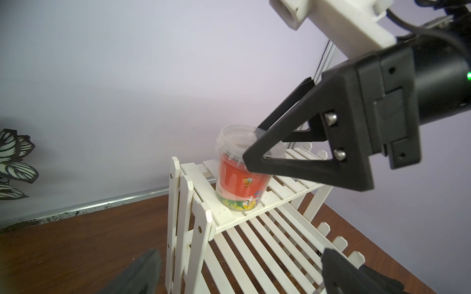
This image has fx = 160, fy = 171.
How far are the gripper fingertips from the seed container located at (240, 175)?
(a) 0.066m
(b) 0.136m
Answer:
a
